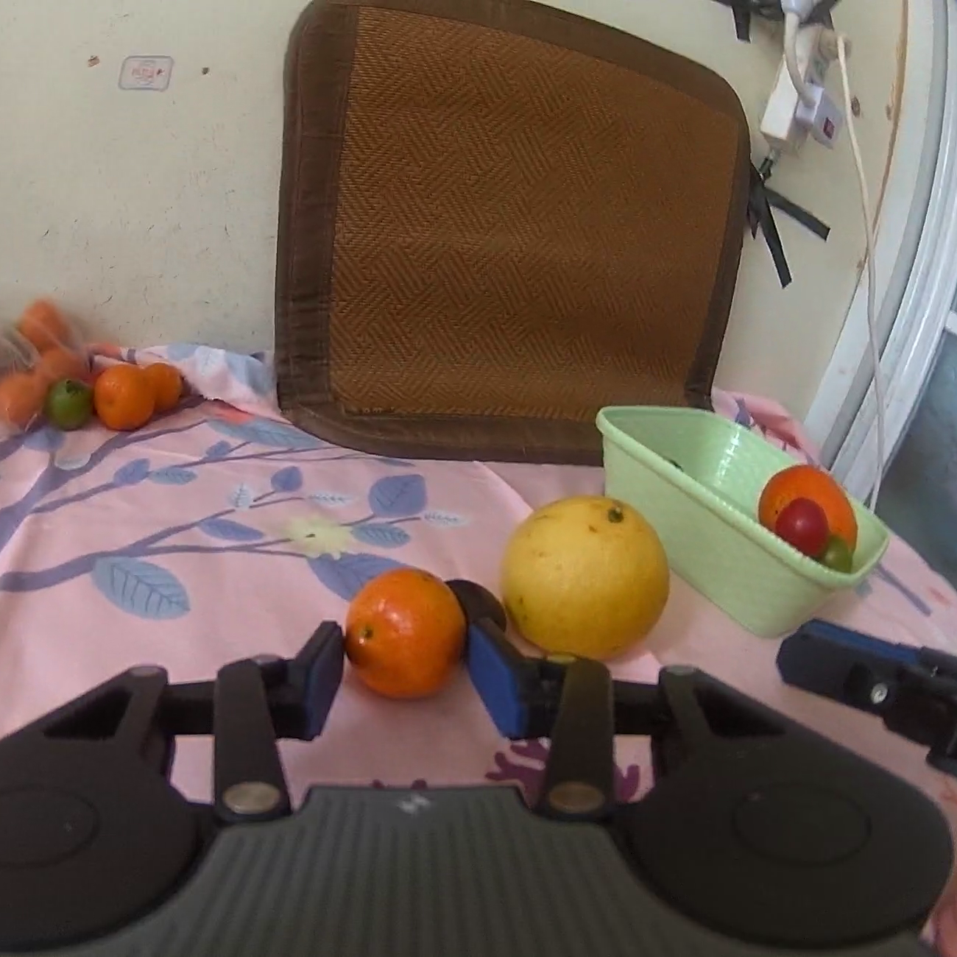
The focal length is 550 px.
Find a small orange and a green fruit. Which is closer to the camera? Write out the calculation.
Small orange: at (405, 634), depth ≈ 14.4 cm
Green fruit: at (69, 405), depth ≈ 26.1 cm
Comparison: 14.4 < 26.1
Closer: small orange
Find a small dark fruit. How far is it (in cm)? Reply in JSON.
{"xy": [478, 601], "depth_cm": 18.0}
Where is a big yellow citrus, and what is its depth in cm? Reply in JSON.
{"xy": [585, 575], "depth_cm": 17.4}
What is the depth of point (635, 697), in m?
0.096
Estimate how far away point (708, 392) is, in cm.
46.7
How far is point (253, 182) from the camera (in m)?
0.298
